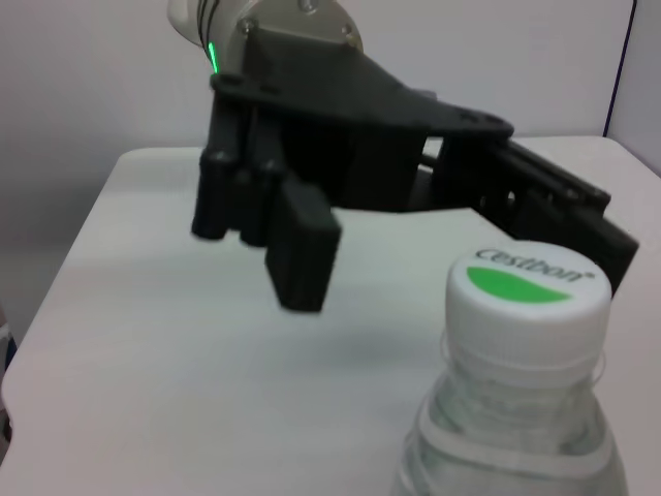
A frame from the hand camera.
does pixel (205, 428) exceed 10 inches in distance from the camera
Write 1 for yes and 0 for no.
1

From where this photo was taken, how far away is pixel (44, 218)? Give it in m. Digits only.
0.786

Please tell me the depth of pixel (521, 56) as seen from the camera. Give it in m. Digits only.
0.719

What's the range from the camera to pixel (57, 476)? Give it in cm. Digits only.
35.4

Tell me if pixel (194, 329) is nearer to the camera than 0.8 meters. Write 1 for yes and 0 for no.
1

